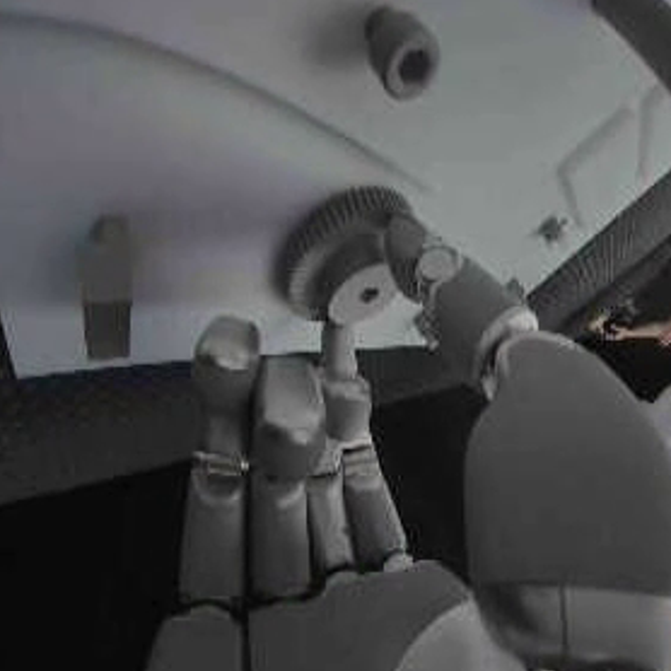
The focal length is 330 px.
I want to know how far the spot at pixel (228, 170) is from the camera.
92mm
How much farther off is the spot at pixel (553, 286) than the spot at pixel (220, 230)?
242mm
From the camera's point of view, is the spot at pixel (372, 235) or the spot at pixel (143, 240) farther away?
the spot at pixel (372, 235)
